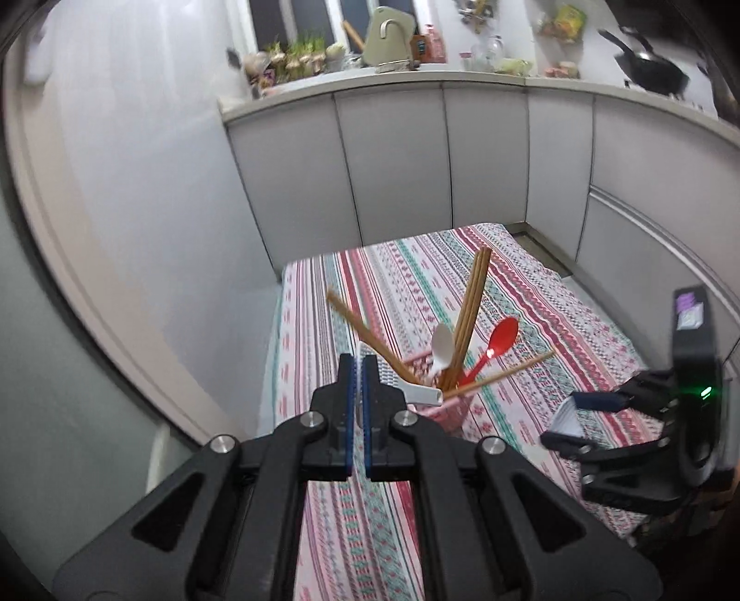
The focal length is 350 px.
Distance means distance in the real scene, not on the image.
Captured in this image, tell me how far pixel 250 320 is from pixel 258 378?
0.176m

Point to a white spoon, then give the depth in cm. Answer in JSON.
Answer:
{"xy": [443, 345], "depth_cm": 28.5}

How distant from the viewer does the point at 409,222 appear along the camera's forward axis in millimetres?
1134

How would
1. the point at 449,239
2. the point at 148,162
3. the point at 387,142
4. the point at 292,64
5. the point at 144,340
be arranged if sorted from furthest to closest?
the point at 292,64, the point at 387,142, the point at 449,239, the point at 148,162, the point at 144,340

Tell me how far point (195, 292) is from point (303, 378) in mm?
325

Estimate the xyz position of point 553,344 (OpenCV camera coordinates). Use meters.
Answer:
(0.313, 0.078, 0.393)

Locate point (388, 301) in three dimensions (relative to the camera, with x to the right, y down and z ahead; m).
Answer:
(0.057, 0.009, 0.561)

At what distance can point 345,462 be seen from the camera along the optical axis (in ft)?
0.205

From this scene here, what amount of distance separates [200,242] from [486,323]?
2.069 feet

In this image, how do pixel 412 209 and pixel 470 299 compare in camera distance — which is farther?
pixel 412 209

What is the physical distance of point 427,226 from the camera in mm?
1159

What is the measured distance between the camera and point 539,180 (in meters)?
1.032

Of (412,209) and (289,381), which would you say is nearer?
(289,381)

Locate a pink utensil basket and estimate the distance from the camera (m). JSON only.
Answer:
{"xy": [451, 409], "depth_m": 0.289}

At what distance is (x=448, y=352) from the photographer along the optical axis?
0.282 m

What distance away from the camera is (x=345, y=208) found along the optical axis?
3.457 feet

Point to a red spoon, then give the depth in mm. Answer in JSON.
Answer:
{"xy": [500, 340], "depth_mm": 244}

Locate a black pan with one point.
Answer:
(655, 70)

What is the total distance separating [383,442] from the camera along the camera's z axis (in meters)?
0.069

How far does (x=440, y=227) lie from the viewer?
1175 millimetres

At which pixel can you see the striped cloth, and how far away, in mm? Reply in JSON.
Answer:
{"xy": [403, 287], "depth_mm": 587}

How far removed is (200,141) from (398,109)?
2.160 ft
